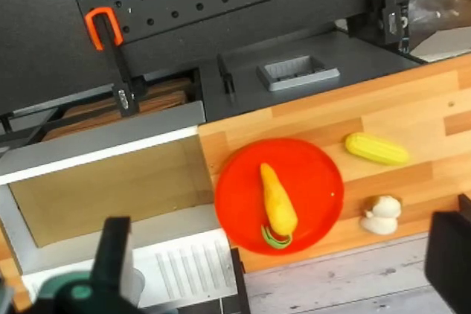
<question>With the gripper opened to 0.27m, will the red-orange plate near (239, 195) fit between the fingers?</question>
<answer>yes</answer>
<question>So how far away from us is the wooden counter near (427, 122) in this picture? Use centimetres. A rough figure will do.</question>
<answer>Roughly 76cm.</answer>
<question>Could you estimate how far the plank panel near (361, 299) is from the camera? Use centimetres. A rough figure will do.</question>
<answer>73cm from the camera.</answer>
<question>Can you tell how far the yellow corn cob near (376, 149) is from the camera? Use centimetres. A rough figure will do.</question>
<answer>I'd estimate 75cm.</answer>
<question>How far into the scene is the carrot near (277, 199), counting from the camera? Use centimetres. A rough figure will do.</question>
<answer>About 75cm from the camera.</answer>
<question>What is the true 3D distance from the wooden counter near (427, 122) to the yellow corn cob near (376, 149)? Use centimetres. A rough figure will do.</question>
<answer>Close to 9cm.</answer>
